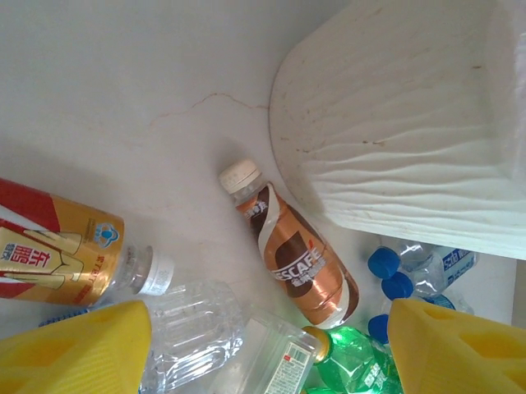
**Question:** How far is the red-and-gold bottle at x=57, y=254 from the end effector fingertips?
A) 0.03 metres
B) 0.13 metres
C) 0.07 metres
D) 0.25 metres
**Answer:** B

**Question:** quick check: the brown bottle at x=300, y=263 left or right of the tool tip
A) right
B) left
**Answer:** A

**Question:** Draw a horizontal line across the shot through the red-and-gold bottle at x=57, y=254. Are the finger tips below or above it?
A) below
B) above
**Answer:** A

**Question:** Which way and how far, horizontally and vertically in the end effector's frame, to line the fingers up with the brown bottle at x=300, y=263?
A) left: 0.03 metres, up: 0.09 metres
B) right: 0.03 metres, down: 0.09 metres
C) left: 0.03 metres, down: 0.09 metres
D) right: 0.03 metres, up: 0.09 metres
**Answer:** B

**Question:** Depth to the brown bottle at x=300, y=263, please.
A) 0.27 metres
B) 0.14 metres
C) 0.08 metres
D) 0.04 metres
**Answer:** A

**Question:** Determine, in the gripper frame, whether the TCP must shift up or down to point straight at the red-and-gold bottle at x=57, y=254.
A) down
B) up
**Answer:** A

